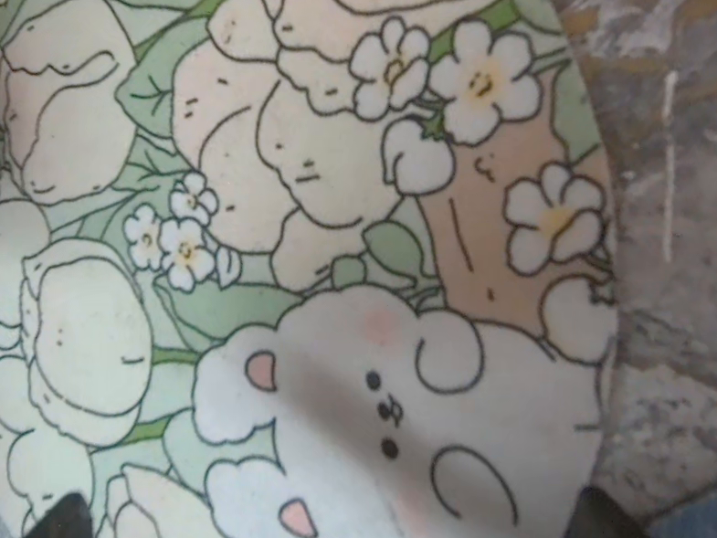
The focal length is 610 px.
In three-dimensional space, how far apart are the spot at (442, 305) and the flower coaster at (276, 159)?
About 4.2 cm
Please determine whether the flower coaster at (276, 159) is closer to the camera than the spot at (666, 471).
No
Report the point-to-point distance between the spot at (139, 269) and the spot at (369, 182).
About 6.2 cm
Judging by depth only, is the spot at (442, 305) nearer to the viewer than the spot at (139, 269)?
Yes
The spot at (413, 74) closer than the spot at (70, 112)?
Yes
Can you measure the spot at (666, 471) to the spot at (70, 112)?
About 14.1 cm
The spot at (616, 455) — depth?
About 10.1 cm
